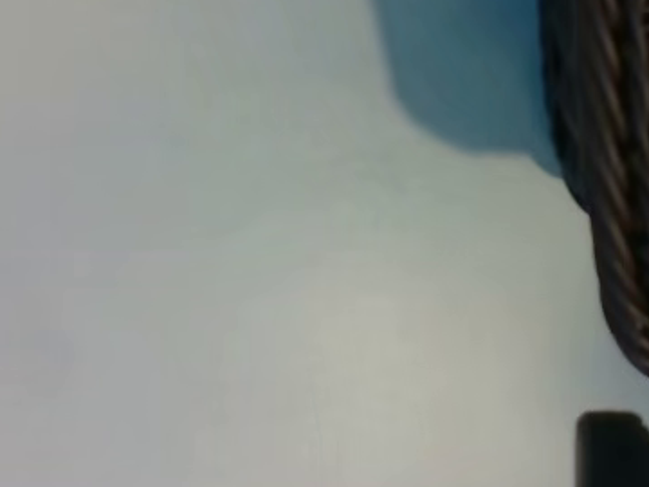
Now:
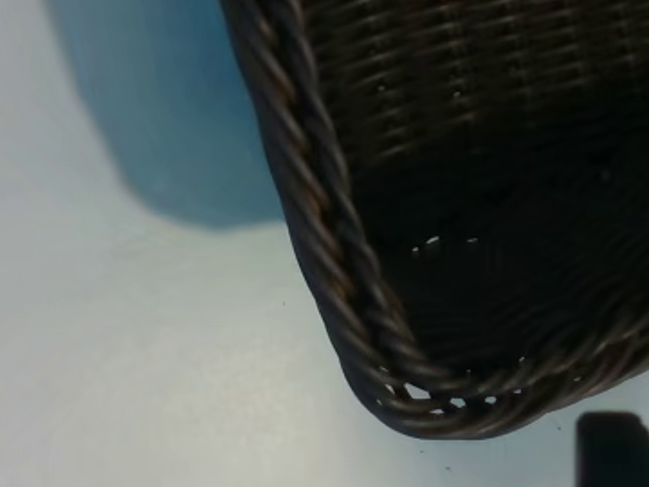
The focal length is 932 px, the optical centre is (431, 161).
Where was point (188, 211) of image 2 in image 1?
[445, 125]
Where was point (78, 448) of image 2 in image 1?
[305, 326]
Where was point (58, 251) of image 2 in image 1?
[325, 137]
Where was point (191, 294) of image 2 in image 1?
[431, 205]
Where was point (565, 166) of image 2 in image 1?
out of view
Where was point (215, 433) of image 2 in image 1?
[424, 342]
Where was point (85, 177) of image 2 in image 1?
[363, 72]
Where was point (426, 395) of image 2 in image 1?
out of view
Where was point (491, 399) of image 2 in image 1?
out of view
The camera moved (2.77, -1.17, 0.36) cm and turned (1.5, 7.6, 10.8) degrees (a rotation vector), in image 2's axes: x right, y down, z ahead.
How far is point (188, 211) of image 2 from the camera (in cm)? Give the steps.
In image 1: (445, 125)
Lens distortion: small
With the camera's turn undone = (445, 125) rotated by (-1.5, -7.6, -10.8) degrees = (317, 159)
Parallax in x = 317 − 188 = 129 px
Pixels from centre = 317 − 431 = -114 px
Depth = (focal length × move right − pixels from centre × move ahead) / parallax = (932 × 2.77 − (-114) × 0.36) / 129 = (2581.64 − (-41.04)) / 129 = 2622.68 / 129 = 20.3 cm
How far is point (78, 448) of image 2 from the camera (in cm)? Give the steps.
In image 1: (305, 326)
Lens distortion: small
With the camera's turn undone = (305, 326) rotated by (-1.5, -7.6, -10.8) degrees = (213, 389)
Parallax in x = 213 − 78 = 135 px
Pixels from centre = 213 − 431 = -218 px
Depth = (focal length × move right − pixels from centre × move ahead) / parallax = (932 × 2.77 − (-218) × 0.36) / 135 = (2581.64 − (-78.48)) / 135 = 2660.12 / 135 = 19.7 cm
